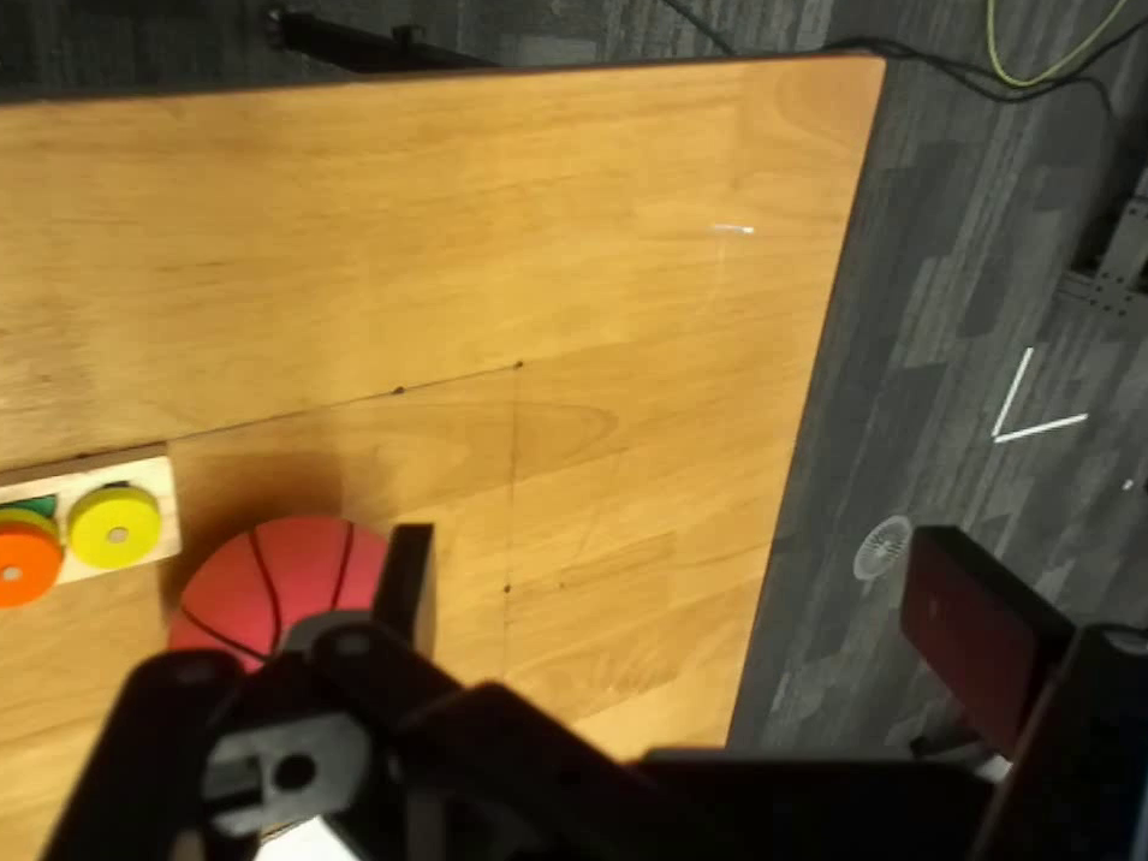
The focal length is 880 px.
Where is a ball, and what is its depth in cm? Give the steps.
Position in the image: (279, 583)
Edges: (169, 640), (378, 535)
Apparent size = √((378 - 169)² + (640 - 535)²) = 234 px
Actual size ≈ 9.8 cm
Distance from the camera = focal length · actual size / apparent size = 880 · 9.8 / 234 = 36.9 cm
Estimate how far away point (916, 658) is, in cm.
299.0
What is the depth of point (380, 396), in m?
0.43
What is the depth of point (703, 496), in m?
0.59
